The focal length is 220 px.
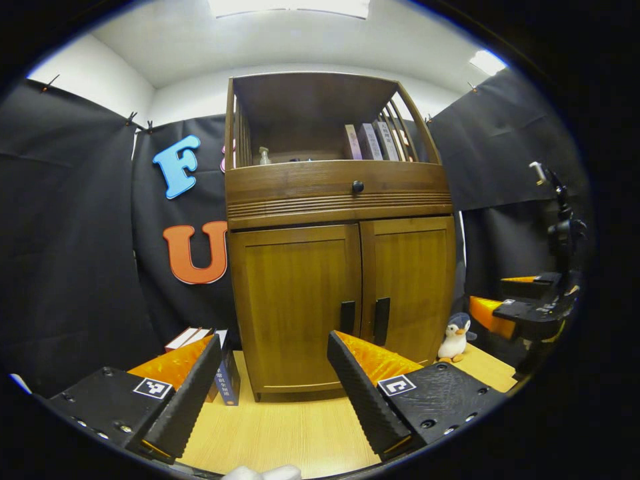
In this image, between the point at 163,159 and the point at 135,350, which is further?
the point at 163,159

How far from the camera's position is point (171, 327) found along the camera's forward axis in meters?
0.746

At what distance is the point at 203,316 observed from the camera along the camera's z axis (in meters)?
0.788

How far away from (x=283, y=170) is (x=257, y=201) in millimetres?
95

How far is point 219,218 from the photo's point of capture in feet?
2.655

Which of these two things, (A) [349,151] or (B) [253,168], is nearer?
(B) [253,168]

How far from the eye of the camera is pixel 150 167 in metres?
0.723

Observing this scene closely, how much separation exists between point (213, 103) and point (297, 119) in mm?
751

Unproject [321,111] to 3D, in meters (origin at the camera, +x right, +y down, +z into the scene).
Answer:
(0.032, -0.548, 0.676)

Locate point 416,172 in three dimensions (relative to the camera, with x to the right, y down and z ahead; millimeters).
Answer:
(246, -185, 468)

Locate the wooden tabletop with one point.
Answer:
(287, 433)

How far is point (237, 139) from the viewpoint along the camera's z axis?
0.496 m

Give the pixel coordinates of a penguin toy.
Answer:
(455,339)

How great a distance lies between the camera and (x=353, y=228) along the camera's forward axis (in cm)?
44.1

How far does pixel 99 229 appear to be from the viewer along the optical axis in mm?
467

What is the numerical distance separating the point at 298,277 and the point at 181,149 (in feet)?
2.903

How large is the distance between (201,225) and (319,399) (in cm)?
87.1

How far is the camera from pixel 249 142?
67.2 centimetres
